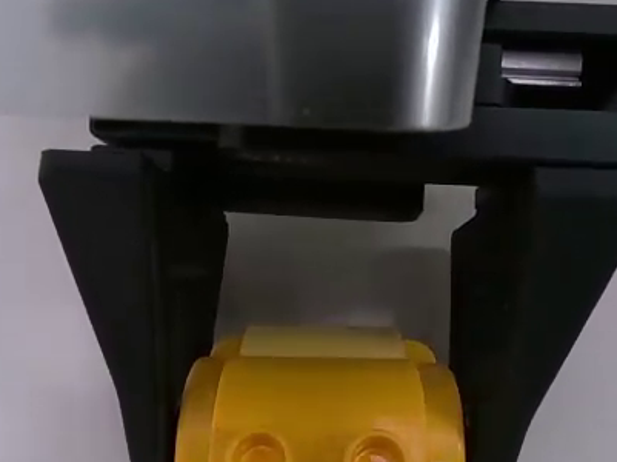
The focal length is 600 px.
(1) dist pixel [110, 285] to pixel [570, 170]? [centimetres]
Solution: 7.4
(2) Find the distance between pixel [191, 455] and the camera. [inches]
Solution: 3.6
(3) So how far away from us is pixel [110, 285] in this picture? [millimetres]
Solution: 99
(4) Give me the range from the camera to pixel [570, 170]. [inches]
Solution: 3.5
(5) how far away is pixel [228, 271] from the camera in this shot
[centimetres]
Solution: 16.8
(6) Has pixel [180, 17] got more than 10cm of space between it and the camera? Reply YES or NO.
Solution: NO
